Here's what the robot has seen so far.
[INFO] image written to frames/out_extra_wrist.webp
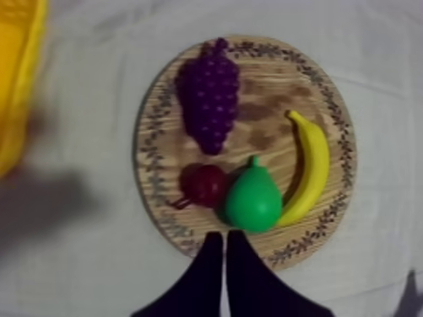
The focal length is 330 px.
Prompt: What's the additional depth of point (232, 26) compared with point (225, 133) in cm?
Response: About 6.5 centimeters.

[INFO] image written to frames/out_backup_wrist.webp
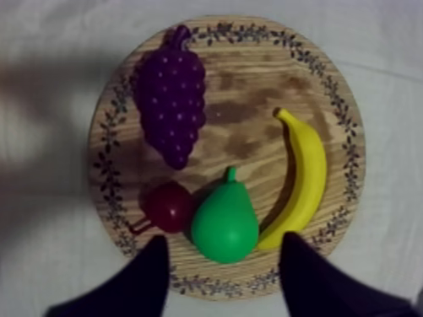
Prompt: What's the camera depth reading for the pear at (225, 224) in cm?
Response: The camera is 31.0 centimeters from the pear at (225, 224).

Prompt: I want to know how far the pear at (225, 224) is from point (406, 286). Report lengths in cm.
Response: Approximately 34.1 centimeters.

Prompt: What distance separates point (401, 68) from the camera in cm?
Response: It's roughly 40.6 centimeters from the lens.

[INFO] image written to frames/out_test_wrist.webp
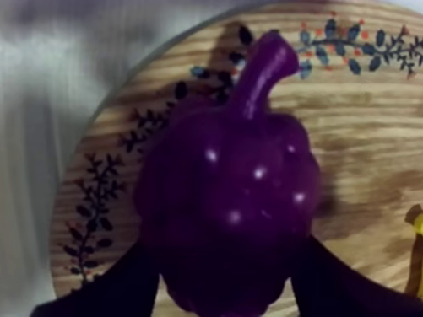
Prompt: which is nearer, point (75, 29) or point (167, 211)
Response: Point (167, 211) is the nearer one.

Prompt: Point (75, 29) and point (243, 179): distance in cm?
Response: 10.8 centimeters or so.

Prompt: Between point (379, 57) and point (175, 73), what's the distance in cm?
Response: Approximately 9.2 centimeters.

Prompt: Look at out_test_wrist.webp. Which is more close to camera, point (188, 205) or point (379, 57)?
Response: The closer one is point (188, 205).

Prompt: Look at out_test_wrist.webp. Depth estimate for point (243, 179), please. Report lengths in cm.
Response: Point (243, 179) sits about 10.1 centimeters away.

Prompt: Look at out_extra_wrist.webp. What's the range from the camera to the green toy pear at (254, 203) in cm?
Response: Around 37.2 centimeters.

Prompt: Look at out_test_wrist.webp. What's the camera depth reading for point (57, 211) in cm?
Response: That's 14.6 centimeters.

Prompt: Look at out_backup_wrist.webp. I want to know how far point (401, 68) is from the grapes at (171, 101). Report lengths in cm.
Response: About 34.2 centimeters apart.

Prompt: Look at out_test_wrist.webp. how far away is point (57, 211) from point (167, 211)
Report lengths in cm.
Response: About 7.2 centimeters apart.

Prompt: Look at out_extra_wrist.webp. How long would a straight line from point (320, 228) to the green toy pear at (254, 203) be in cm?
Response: About 13.5 centimeters apart.

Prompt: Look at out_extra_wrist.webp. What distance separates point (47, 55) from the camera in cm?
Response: 37.3 centimeters or so.

